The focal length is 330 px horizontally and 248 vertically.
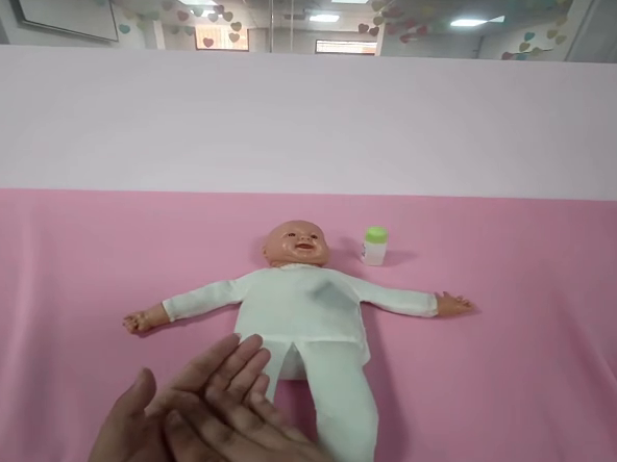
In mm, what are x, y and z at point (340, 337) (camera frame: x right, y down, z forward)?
(36, 164, 419)

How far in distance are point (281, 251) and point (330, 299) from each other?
125 mm

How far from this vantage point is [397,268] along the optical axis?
0.64 meters

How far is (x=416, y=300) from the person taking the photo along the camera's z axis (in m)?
0.52

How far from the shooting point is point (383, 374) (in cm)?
43.9

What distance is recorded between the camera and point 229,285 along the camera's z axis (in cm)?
53.6

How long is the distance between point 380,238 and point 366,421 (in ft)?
1.19

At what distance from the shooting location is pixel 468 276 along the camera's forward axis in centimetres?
63.3

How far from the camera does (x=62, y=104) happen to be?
1615 mm

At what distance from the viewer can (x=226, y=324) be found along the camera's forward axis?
50.0 cm

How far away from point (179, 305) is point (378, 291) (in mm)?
292

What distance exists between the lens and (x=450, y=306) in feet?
1.78

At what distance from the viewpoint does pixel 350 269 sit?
638 mm

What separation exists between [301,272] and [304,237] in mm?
74

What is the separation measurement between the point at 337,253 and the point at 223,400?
427 millimetres

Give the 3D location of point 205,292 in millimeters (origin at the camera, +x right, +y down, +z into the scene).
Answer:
(-154, 119, 506)

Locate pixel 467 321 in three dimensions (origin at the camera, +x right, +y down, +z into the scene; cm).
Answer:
(22.8, 17.0, 51.8)
